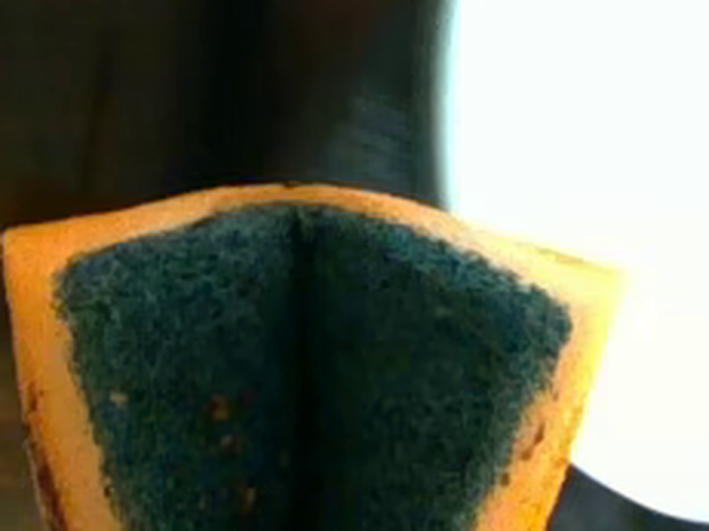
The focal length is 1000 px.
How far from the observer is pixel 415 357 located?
86mm

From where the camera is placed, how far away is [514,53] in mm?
190

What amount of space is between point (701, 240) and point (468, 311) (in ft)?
0.49

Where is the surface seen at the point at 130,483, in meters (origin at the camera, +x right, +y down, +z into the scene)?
(-0.019, 0.018, 0.080)

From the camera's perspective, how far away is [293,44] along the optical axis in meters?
0.19

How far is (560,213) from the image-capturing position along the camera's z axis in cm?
20.1

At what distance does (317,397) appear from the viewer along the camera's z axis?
86 mm

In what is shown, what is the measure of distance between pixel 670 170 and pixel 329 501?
0.15m

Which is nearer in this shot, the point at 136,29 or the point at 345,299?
the point at 345,299

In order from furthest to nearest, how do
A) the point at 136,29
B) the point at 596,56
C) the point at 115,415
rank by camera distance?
the point at 596,56
the point at 136,29
the point at 115,415

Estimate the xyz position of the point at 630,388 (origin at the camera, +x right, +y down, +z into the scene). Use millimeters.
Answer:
(59, 27, 219)

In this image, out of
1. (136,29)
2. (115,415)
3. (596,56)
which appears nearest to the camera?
(115,415)

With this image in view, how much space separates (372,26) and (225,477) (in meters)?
0.13

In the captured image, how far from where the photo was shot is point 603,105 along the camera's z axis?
204 mm

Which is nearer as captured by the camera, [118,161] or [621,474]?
[118,161]

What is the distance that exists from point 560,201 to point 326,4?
5.9 centimetres

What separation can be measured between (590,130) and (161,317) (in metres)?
0.14

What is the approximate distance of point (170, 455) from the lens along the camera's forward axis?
0.265 feet

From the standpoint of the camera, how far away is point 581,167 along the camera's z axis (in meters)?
0.20

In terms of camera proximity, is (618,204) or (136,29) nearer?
(136,29)

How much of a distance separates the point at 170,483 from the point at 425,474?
2.1cm

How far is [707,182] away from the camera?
220 mm

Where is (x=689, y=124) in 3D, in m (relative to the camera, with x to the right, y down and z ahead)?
(0.068, -0.029, 0.215)
